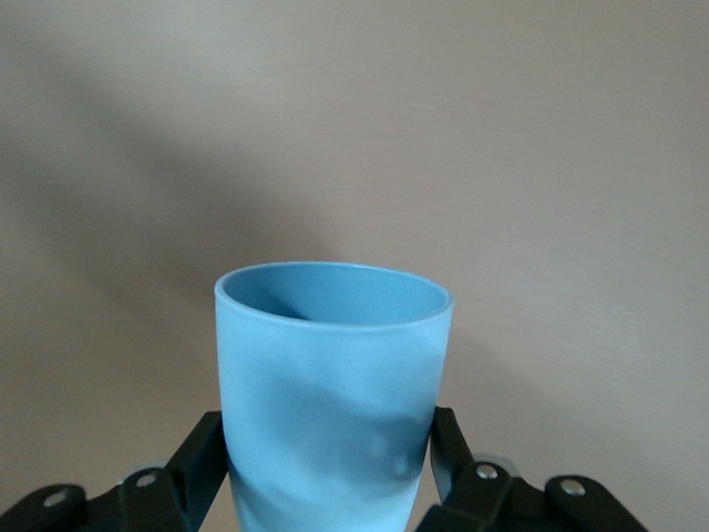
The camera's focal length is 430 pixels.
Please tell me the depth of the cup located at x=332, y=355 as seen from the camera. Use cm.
around 11.6 cm

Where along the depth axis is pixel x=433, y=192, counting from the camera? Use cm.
around 33.6 cm

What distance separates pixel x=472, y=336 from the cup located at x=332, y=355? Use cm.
around 25.2 cm

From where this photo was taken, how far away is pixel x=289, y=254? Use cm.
around 35.0 cm

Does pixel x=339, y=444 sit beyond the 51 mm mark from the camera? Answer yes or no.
yes

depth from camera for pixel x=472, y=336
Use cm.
around 34.5 cm

